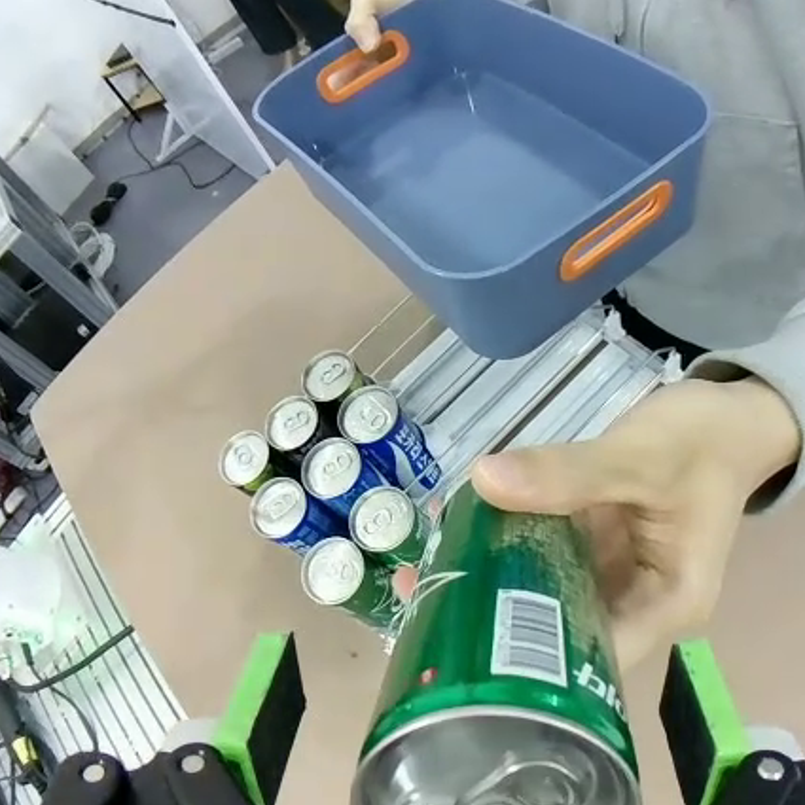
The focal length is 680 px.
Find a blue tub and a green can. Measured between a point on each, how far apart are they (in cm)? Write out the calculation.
Blue tub: at (506, 154), depth ≈ 46.5 cm
Green can: at (343, 580), depth ≈ 49.8 cm
Gap in the image plane ≈ 33.7 cm
Depth gap = 49.8 - 46.5 = 3.3 cm
Total distance = √(gap in the image plane² + depth gap²) = √(33.7² + 3.3²) = 33.9 cm
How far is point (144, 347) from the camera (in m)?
0.846
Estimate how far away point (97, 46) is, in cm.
238.4
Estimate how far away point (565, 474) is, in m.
0.205
